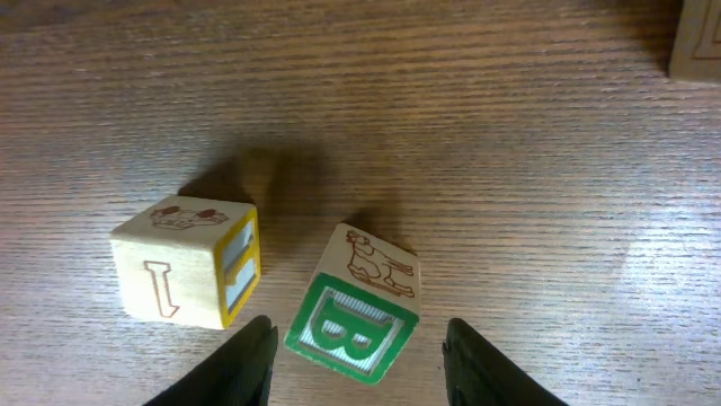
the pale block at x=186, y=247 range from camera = 0.10 m.
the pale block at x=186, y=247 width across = 0.04 m.
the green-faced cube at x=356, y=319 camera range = 0.10 m.
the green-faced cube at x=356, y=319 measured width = 0.03 m.
